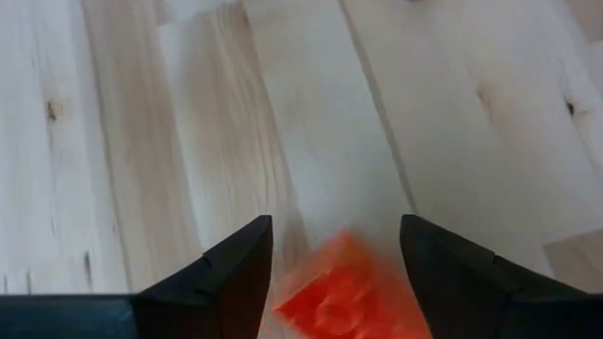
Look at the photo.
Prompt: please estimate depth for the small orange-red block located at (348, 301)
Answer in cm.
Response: 12.3

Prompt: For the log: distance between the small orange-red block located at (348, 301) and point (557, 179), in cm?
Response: 9.8

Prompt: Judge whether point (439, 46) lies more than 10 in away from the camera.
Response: no

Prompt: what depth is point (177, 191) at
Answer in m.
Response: 0.140

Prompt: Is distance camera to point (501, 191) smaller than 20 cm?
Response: yes

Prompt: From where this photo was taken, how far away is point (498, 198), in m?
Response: 0.128

